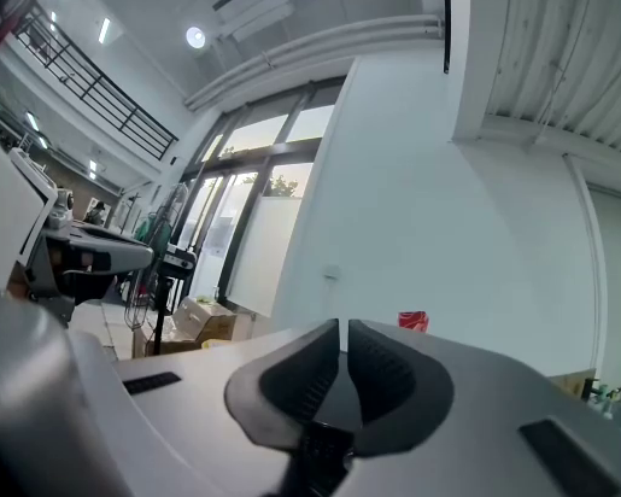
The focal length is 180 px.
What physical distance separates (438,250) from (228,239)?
2.337m

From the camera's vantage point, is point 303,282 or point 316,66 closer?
point 303,282

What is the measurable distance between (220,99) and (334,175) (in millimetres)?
4507

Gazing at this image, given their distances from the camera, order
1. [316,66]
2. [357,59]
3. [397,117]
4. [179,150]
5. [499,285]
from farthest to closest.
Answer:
[179,150], [316,66], [357,59], [397,117], [499,285]

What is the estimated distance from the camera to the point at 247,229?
2244mm

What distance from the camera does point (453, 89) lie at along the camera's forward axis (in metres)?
0.845

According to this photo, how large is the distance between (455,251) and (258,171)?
99.74 inches

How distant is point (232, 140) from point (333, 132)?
2.613m

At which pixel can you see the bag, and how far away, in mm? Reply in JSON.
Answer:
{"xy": [411, 322], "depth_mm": 425}

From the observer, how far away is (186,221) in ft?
9.834

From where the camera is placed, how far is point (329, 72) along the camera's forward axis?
8.217 feet

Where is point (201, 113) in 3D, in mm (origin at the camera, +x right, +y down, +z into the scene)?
(-3039, -3422, 3849)

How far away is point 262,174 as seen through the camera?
2395 mm

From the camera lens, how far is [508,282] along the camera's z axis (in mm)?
721

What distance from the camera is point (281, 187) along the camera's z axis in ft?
7.290

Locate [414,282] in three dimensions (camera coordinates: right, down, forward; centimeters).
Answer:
(62.4, 22.4, 99.6)

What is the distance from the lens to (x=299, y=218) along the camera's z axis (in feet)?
4.927

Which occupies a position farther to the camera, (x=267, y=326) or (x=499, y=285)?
(x=267, y=326)
